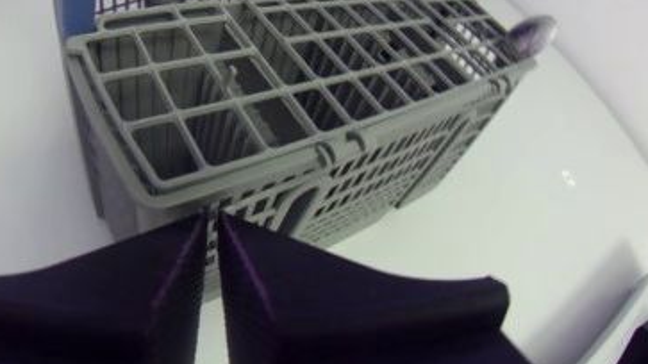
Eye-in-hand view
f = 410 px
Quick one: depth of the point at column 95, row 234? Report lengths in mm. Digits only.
189
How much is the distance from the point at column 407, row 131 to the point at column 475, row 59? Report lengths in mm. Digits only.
76
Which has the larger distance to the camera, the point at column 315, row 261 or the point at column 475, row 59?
point at column 475, row 59
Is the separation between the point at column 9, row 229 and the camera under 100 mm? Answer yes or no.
no
